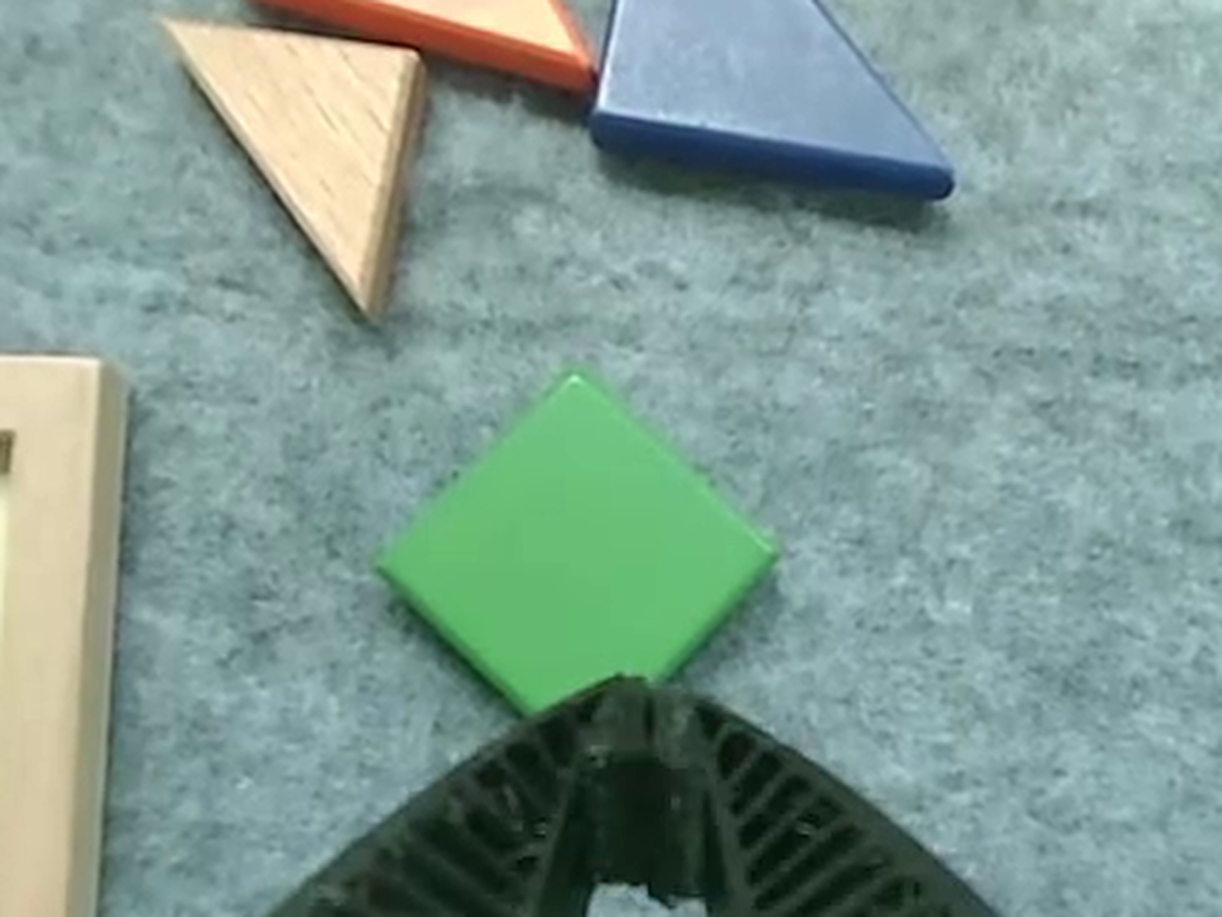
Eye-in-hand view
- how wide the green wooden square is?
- The width across the green wooden square works out to 3.5cm.
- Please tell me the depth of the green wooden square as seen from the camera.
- The picture puts the green wooden square at a depth of 15.7cm.
